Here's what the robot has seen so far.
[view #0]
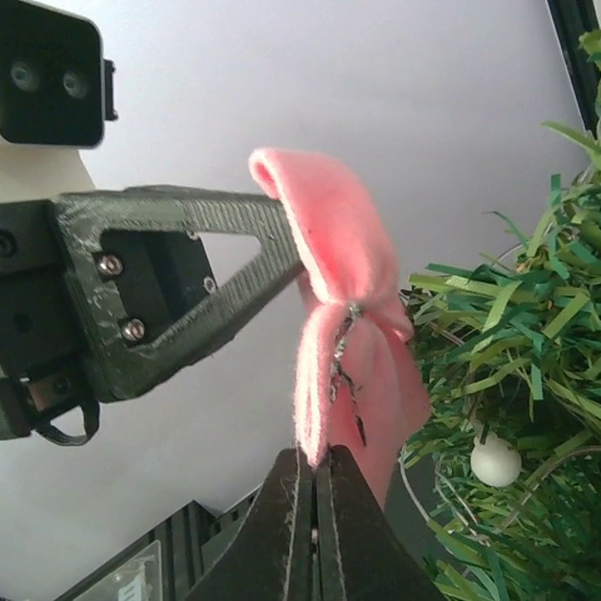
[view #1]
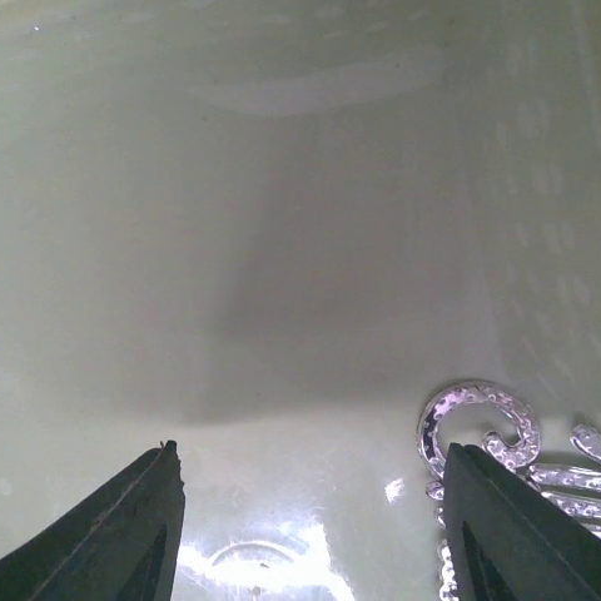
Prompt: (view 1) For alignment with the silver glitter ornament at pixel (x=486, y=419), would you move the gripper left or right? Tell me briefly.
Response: Confirmed: right.

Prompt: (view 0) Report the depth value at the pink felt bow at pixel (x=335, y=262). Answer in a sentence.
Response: The depth is 4.6 inches.

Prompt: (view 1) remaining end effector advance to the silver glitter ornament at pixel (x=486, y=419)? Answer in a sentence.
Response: That'd be 0.6 inches.

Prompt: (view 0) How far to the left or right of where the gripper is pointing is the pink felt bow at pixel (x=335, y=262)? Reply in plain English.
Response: 0.2 inches to the right to line up with the pink felt bow at pixel (x=335, y=262).

